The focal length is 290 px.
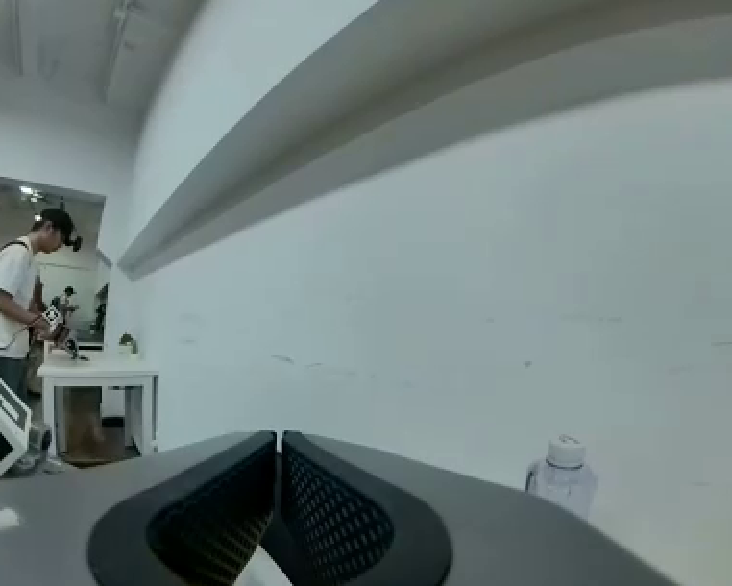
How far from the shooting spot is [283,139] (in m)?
0.588

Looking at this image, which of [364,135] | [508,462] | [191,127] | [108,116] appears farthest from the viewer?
[108,116]

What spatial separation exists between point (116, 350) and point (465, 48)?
91.33 inches

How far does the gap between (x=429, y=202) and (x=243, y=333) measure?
55.4 cm

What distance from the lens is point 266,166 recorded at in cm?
69.2

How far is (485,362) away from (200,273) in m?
0.949

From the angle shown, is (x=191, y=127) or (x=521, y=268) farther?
(x=191, y=127)

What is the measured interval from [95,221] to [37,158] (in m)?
4.611

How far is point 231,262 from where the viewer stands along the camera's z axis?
78.9cm

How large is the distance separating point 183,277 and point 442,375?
1101mm

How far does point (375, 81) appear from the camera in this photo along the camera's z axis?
1.461 feet

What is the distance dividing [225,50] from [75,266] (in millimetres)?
6840

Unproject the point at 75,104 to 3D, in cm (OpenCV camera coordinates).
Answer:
(-247.2, -177.7, 147.9)

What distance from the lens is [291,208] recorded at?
2.072ft

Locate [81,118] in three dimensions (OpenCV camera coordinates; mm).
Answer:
(-2418, -1637, 1542)

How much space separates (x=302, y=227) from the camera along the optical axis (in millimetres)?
599

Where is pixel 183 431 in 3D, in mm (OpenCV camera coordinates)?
(-692, 564, 927)

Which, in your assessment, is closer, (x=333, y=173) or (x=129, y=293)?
(x=333, y=173)

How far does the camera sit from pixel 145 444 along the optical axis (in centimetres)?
111.8

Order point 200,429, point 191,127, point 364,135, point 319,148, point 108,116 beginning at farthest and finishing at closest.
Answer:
point 108,116
point 200,429
point 191,127
point 319,148
point 364,135

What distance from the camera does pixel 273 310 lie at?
2.087ft

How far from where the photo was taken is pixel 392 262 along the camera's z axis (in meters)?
0.460
